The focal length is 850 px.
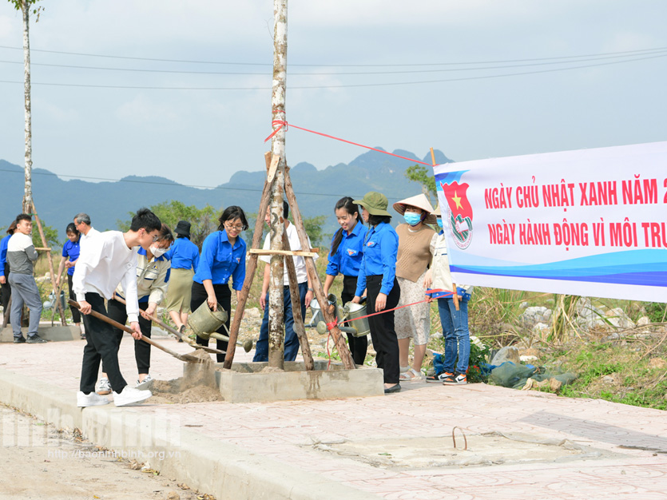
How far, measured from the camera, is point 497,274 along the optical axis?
616 cm

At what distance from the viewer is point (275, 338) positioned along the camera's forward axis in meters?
8.11

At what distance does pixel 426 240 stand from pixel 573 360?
2.38 meters

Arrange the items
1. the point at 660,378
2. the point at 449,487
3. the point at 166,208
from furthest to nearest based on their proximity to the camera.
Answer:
the point at 166,208 > the point at 660,378 > the point at 449,487

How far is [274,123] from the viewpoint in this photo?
8.05 m

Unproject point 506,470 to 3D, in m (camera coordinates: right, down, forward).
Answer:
(1.00, 1.28, 4.99)

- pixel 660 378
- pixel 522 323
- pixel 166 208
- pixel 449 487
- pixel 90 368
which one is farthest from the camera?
pixel 166 208

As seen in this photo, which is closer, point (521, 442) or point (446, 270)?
point (521, 442)

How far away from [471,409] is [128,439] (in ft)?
9.45

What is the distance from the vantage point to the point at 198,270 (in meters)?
8.83

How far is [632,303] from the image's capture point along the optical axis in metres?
13.1

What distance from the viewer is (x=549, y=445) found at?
5757mm

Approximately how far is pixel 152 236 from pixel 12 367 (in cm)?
377

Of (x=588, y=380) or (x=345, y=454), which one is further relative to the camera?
(x=588, y=380)

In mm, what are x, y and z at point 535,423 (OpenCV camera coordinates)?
(1557, 1340, 6619)

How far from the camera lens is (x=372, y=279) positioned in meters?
8.36

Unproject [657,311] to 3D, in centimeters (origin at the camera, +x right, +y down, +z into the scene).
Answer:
(465, 89, 1237)

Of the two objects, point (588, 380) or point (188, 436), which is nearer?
point (188, 436)

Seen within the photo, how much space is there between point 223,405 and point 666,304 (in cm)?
725

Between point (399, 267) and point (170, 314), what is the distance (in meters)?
3.10

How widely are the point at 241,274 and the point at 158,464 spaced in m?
3.73

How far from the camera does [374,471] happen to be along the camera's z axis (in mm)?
4867

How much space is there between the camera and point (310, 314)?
1471cm
